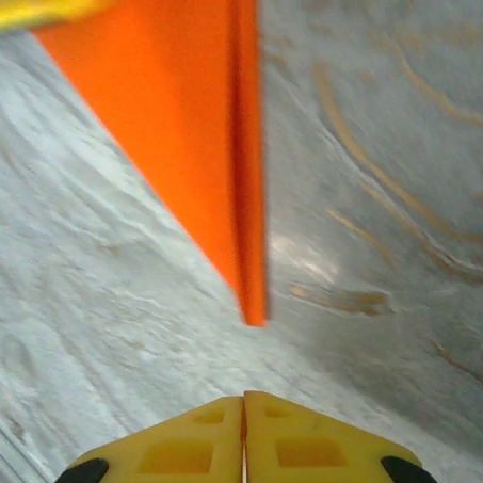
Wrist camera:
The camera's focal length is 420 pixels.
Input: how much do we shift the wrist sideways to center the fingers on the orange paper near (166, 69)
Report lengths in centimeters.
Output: left by 1.9
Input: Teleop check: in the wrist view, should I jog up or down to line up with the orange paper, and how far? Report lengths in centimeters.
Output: up by 7.0
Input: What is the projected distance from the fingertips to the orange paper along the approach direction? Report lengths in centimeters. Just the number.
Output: 4.2
